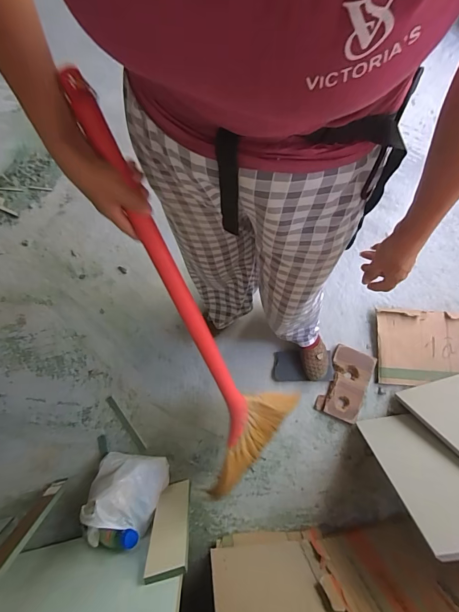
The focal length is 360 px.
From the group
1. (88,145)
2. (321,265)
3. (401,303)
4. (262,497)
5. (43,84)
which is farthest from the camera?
(401,303)

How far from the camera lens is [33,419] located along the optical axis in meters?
1.130

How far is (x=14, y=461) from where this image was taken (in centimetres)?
116.0

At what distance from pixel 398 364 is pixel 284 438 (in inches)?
17.33

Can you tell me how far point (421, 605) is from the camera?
0.765 meters

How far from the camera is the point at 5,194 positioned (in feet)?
4.379

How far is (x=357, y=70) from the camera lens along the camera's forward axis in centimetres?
17.5

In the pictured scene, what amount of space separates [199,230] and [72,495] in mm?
935

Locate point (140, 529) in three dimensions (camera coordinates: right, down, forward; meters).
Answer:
(-0.235, 0.593, 0.944)

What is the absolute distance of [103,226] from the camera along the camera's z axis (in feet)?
4.299

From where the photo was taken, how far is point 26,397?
3.760 feet

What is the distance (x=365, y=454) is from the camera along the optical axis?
1.102 meters

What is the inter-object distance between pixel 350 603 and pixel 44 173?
1618mm

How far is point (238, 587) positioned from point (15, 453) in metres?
0.812

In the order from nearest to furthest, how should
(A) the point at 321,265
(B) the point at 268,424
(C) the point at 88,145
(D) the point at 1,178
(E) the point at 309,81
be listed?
(E) the point at 309,81 < (C) the point at 88,145 < (A) the point at 321,265 < (B) the point at 268,424 < (D) the point at 1,178

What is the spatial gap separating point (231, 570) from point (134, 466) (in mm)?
359

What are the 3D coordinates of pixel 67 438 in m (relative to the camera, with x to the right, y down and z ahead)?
(-0.510, 0.420, 1.125)

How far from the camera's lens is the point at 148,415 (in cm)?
113.1

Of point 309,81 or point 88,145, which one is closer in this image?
point 309,81

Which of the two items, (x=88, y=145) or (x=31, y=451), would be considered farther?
(x=31, y=451)

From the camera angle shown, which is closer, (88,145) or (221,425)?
(88,145)

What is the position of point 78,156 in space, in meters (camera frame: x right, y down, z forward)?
(-0.171, -0.169, 0.404)

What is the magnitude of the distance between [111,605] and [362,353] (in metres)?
0.946
